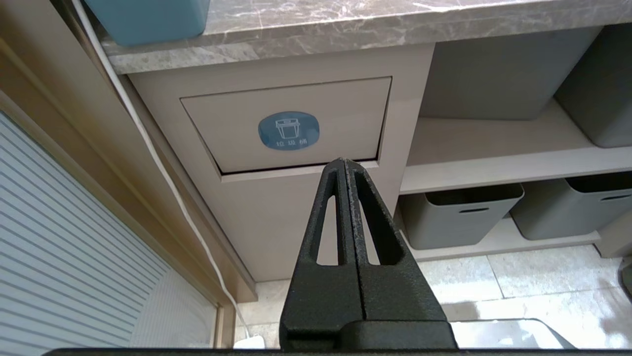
<question>What gripper opening do I need for the blue oval sticker @ x=288, y=129? (Unit: centimeters) No need to be exact. Answer in JSON.</question>
<answer>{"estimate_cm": 10}</answer>
<question>Not the pixel distance, the real one: how far is the blue oval sticker @ x=288, y=129 from the built-in trash bin @ x=451, y=216? (Unit: centimeters) No need to be exact. Answer in JSON.</question>
<answer>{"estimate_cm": 57}</answer>
<question>Depth estimate for the built-in trash bin @ x=451, y=216, please. (Unit: centimeters) No need to be exact. Answer in JSON.</question>
<answer>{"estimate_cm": 88}</answer>
